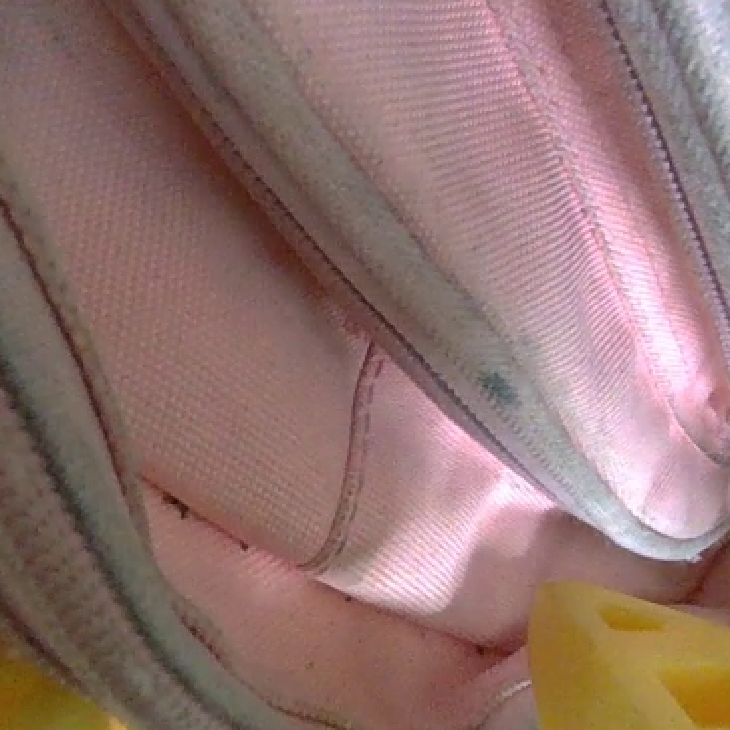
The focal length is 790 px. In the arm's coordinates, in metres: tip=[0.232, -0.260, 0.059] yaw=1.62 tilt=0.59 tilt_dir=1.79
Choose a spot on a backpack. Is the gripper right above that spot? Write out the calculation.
Backpack: at (248, 264)
Spot straight below the gripper: (320, 592)
Offset right in the picture ≈ -0.004 m
Offset up in the picture ≈ 0.041 m
Picture right, in the arm's axes = (cos(yaw), sin(yaw)) = (cos(1.62), sin(1.62)) = (-0.049, 0.999)
Picture up, in the arm's axes = (-sin(yaw), cos(yaw)) = (-0.999, -0.049)
Move = offset right · picture right + offset up · picture up = -0.004 · (-0.049, 0.999) + 0.041 · (-0.999, -0.049) = (-0.041, -0.006) m
New position = tip + move = (0.232, -0.260) + (-0.041, -0.006) = (0.191, -0.266) m
Length of the move = √((-0.041)² + (-0.006)²) = 0.041 m
Lined up (within 0.02 m)? 0.041 ≥ 0.02, so no
